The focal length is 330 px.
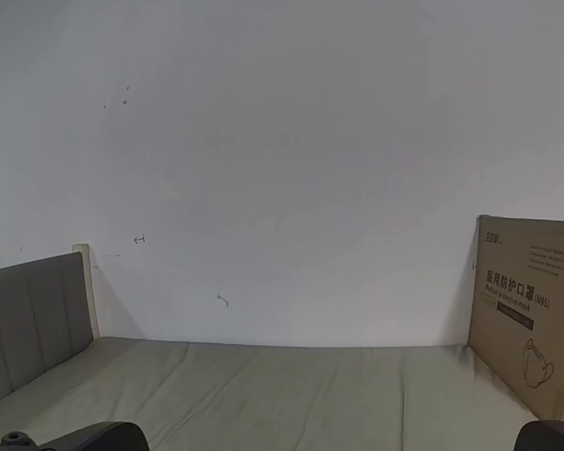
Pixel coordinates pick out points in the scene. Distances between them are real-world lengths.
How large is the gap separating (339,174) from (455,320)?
694mm

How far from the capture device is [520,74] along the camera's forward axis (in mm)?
999

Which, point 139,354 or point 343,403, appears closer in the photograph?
point 343,403

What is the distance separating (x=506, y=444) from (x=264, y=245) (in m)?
0.937

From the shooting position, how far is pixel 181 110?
1156 mm

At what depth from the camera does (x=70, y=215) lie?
4.016 feet

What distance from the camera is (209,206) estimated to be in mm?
1154

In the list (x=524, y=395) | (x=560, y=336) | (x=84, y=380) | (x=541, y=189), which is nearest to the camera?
(x=560, y=336)

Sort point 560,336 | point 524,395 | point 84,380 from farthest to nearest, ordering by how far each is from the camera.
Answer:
point 84,380 > point 524,395 > point 560,336

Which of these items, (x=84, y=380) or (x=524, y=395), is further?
(x=84, y=380)

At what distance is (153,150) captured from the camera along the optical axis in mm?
1172

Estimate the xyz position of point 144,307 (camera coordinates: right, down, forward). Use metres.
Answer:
(-0.548, 0.302, 1.195)

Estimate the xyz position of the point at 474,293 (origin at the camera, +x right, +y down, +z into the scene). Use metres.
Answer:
(0.709, 0.239, 1.043)

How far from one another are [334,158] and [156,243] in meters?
0.713

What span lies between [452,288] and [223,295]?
844 mm

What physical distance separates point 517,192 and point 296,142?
0.850m

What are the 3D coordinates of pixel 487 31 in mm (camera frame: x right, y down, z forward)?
(780, -828, 1009)

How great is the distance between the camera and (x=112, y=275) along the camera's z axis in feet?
3.962

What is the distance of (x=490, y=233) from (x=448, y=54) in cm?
69.7

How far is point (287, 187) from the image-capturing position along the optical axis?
1122mm

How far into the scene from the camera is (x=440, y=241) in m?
1.067

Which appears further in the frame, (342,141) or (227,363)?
(342,141)

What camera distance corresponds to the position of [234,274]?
3.776 feet
